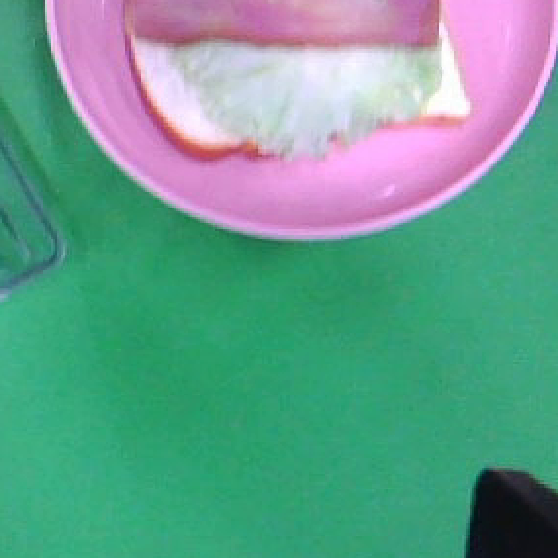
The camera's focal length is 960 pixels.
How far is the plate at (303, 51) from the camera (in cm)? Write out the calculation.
Actual span ~ 20.1 cm
Opposite edges: (53, 51), (555, 51)
Apparent span = 555 - 53 = 502 px
Distance from the camera = focal length * actual span / apparent span = 960 * 20.1 / 502 = 38.4 cm
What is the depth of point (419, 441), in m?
0.408
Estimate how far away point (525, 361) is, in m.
0.412
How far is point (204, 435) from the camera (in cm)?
40.7
